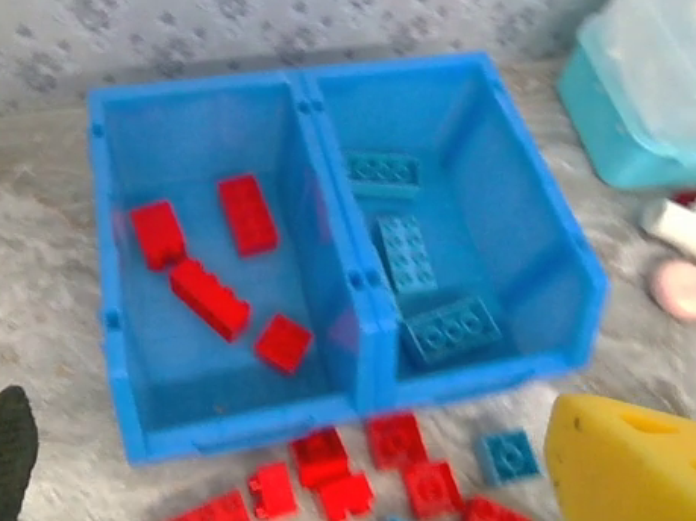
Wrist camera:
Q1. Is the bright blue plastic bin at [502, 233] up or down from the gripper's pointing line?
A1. down

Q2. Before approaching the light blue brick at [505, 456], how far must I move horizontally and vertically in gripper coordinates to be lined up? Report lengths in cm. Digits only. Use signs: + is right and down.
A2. (15.2, 25.5)

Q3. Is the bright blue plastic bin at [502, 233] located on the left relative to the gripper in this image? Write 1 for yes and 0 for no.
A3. 0

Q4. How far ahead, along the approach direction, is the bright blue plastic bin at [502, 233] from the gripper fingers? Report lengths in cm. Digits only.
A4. 33.4

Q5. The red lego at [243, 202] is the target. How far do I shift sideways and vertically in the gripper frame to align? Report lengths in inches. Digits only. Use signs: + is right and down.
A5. (-1.2, 5.3)

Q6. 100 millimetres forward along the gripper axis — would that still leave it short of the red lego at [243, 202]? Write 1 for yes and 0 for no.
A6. 1

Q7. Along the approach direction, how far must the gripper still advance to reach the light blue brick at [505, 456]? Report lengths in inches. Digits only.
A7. 8.7

